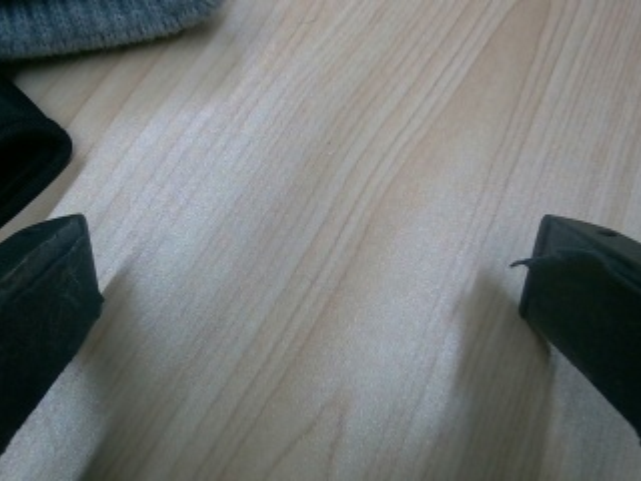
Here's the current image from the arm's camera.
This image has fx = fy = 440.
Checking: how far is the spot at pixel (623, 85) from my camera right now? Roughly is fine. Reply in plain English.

Looks like 130 mm.

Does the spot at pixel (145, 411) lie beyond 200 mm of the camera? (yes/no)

No.

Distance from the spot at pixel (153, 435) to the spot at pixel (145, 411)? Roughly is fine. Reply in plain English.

Somewhere around 5 mm.

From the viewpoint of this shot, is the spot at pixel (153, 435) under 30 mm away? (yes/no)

No.

